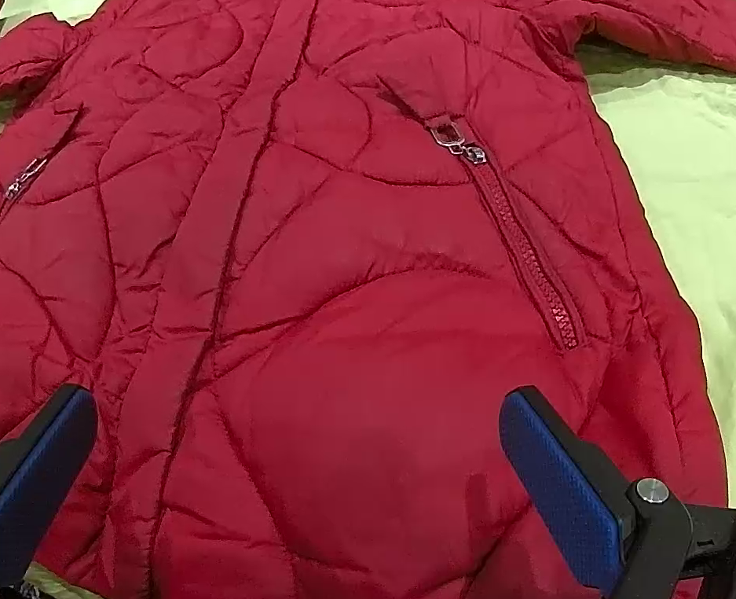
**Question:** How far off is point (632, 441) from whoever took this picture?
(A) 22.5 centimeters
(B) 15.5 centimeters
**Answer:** B

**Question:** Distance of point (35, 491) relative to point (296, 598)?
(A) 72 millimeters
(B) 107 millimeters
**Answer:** B

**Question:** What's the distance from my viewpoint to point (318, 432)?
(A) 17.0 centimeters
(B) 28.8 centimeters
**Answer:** A

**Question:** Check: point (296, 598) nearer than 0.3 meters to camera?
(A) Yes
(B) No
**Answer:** A

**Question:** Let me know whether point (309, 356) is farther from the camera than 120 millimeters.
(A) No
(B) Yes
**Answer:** B

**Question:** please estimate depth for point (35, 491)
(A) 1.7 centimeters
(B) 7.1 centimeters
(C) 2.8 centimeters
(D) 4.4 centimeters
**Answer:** B

